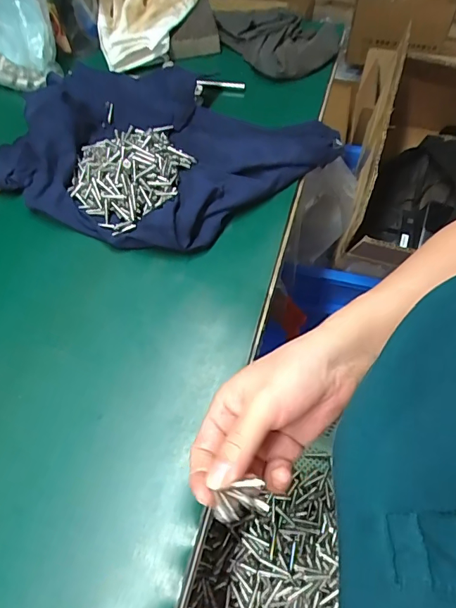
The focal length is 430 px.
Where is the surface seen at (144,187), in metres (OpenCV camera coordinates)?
(-0.082, -0.115, 0.426)

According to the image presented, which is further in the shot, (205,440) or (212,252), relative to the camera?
(212,252)

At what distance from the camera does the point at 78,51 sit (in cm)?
58.0

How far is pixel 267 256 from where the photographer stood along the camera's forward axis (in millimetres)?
409

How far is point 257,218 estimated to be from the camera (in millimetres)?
426

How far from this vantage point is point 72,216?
0.423 meters

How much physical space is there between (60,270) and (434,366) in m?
0.330

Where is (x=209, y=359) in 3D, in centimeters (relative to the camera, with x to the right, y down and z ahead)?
(-1.5, 4.6, 35.5)

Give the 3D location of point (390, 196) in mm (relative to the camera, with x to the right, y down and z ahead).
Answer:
(287, -190, 759)

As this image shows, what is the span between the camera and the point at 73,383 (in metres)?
0.350

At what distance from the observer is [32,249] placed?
415mm

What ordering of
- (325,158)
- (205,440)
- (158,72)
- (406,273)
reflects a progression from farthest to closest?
1. (158,72)
2. (325,158)
3. (406,273)
4. (205,440)

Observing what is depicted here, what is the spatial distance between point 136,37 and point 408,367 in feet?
1.755

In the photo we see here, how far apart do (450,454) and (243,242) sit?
0.279m

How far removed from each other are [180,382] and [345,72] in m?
1.408

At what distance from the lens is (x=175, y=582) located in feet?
0.911

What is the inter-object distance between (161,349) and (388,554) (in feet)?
0.749

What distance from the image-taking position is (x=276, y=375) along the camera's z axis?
0.264 meters

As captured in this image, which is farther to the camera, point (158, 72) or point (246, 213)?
point (158, 72)

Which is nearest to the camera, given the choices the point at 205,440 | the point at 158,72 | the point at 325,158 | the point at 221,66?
the point at 205,440

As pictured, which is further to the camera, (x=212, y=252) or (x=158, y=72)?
(x=158, y=72)

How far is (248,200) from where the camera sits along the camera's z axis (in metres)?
0.426

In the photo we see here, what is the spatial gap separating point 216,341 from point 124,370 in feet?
0.258
